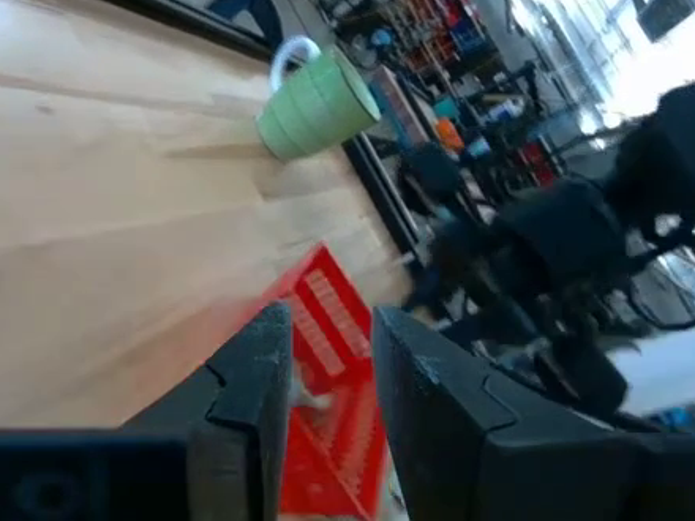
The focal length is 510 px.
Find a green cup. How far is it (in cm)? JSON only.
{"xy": [321, 109], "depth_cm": 48.8}
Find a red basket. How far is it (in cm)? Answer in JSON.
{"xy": [335, 476], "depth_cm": 24.8}
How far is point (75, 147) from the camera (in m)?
0.290
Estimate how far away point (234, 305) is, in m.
0.344
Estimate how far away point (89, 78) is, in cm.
33.3
